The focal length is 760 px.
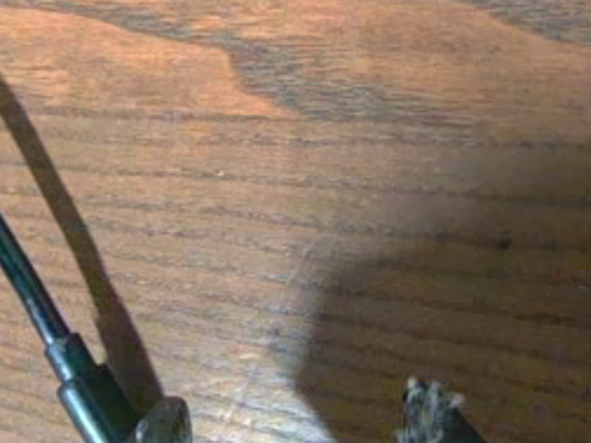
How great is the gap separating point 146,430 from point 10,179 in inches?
3.17

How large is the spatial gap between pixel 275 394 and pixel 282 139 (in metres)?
0.042

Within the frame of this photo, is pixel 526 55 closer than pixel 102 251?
Yes

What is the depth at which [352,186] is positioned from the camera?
0.402ft

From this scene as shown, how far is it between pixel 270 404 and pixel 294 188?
1.38 inches

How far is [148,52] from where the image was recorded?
0.455ft

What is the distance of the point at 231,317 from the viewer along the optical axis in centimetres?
12.8

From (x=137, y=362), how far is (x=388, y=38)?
0.228 feet

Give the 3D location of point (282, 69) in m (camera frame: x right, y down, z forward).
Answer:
(-0.002, -0.026, 0.129)

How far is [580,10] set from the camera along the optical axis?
0.369 feet

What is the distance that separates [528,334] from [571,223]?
0.056 ft

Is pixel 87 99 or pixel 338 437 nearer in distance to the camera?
pixel 338 437

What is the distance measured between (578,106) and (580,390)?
0.041 meters

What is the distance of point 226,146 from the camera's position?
0.430 ft

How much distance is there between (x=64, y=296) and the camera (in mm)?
140

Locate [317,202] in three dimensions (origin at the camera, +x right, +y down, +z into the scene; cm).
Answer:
(0.4, -0.3, 12.4)

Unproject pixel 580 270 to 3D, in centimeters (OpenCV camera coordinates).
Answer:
(4.1, 0.7, 10.9)

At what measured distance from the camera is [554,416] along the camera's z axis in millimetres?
108

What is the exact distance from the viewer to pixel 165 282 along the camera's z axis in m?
0.133

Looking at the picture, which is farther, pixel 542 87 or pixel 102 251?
pixel 102 251

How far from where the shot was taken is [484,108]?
0.381 ft
